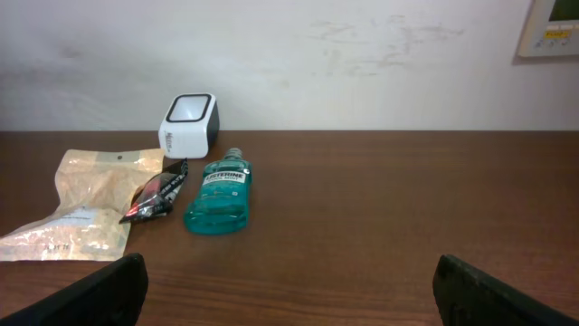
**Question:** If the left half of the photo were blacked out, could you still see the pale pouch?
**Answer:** no

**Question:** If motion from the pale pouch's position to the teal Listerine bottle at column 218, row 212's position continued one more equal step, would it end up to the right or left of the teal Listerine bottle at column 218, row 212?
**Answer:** right

